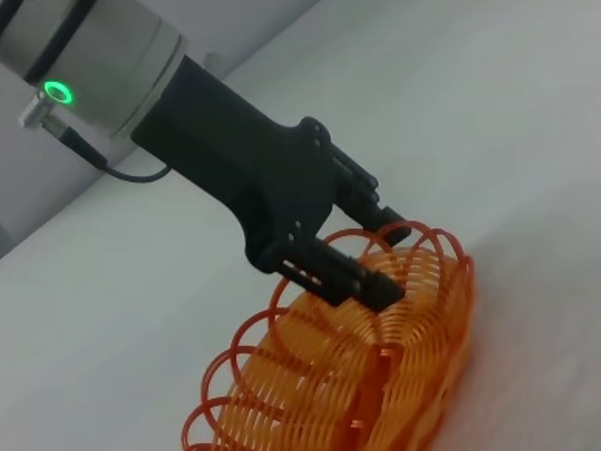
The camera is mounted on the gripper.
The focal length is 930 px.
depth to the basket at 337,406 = 515 millimeters
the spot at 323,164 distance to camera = 472 millimeters
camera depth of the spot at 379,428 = 477 millimeters
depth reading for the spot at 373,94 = 823 millimeters
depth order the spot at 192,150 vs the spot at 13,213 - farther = the spot at 13,213
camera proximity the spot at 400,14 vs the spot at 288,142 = the spot at 288,142
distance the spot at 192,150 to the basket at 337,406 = 169 millimeters
